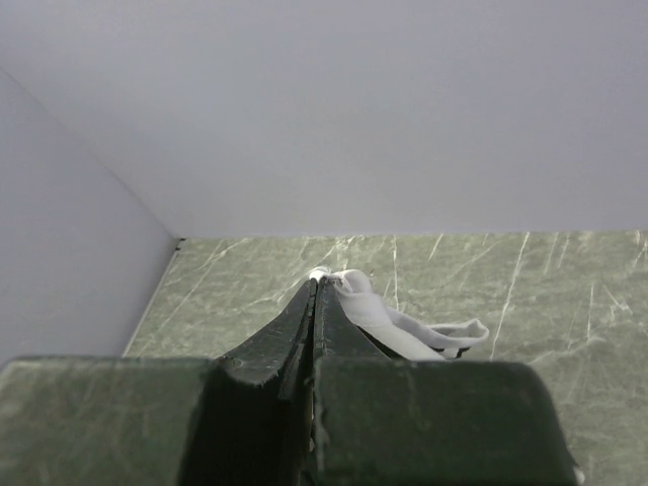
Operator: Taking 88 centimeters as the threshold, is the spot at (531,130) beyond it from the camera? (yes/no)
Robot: no
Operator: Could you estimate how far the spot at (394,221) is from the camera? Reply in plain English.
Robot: The distance between the lens and the spot at (394,221) is 77.5 centimeters.
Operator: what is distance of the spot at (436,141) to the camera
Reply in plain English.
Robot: The z-distance from the camera to the spot at (436,141) is 60.1 centimeters.
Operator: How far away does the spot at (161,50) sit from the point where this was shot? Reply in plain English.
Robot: Seen from the camera, the spot at (161,50) lies at a depth of 58.3 centimeters.
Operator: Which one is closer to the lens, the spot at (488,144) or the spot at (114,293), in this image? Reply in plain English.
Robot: Looking at the spot at (488,144) and the spot at (114,293), what sits nearer the lens is the spot at (488,144).
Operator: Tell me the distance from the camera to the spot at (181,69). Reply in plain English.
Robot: The spot at (181,69) has a depth from the camera of 60.2 centimeters.
